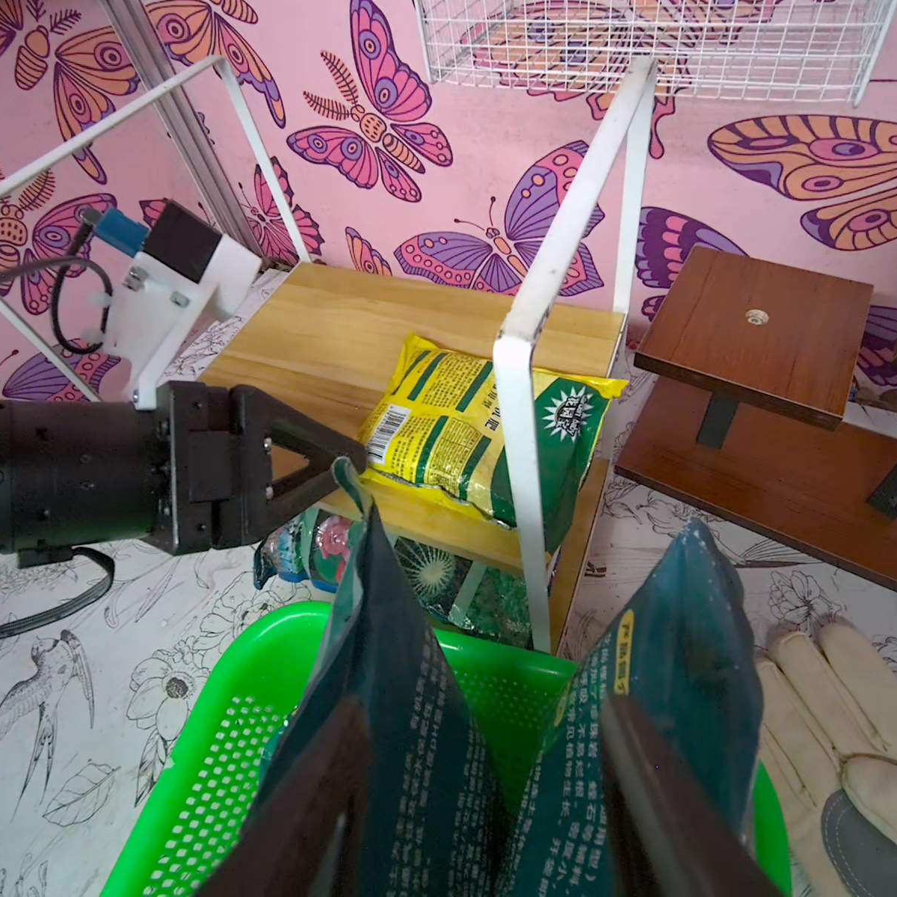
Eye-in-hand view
Prompt: If the picture stays fixed, which way must the frame move to put the teal bag at [671, 655] in the centre, left or right?
Response: right

Prompt: Once the photo is flipped left to right, which side of the frame holds the cream glove at [851, 749], left or right?
Response: left

